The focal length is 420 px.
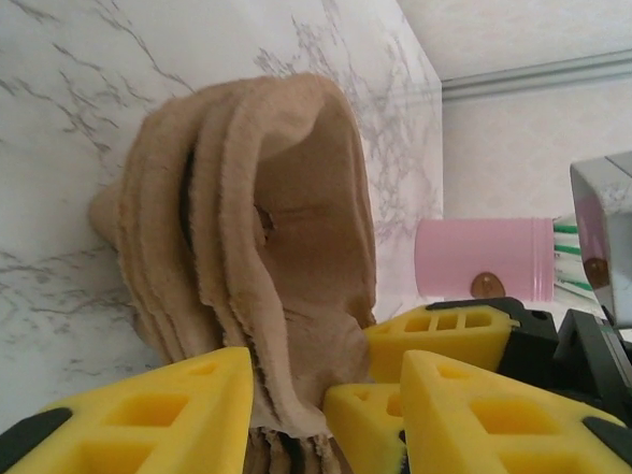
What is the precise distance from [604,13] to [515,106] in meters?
0.212

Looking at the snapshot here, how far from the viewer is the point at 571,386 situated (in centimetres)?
13.7

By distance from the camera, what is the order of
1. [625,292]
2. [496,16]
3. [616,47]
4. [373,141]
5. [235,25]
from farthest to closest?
[616,47] > [496,16] > [373,141] > [235,25] > [625,292]

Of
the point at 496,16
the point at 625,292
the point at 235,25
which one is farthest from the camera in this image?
the point at 496,16

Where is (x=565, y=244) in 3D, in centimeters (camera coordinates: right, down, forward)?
(27.8, 0.8, 46.0)

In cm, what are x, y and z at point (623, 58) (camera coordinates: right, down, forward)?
(48.1, -27.9, 64.2)

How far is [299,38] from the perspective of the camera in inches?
10.37

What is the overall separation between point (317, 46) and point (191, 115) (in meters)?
0.215

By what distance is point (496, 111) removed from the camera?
74.9cm

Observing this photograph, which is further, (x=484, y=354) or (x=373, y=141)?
(x=373, y=141)

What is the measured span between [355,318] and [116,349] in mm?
93

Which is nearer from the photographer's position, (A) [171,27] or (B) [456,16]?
(A) [171,27]

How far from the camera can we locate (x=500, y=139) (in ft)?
2.442

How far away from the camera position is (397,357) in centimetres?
16.8

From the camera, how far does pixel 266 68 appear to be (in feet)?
0.756

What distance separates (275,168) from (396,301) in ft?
1.048

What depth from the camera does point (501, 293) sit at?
0.495 metres

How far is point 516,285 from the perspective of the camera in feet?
1.584

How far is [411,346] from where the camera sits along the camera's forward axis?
0.165 m

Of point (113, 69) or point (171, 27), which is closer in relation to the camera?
point (113, 69)

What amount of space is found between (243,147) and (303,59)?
198mm

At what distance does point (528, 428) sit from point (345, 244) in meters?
0.117

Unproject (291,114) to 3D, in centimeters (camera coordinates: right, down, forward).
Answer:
(-0.7, -3.3, 11.5)
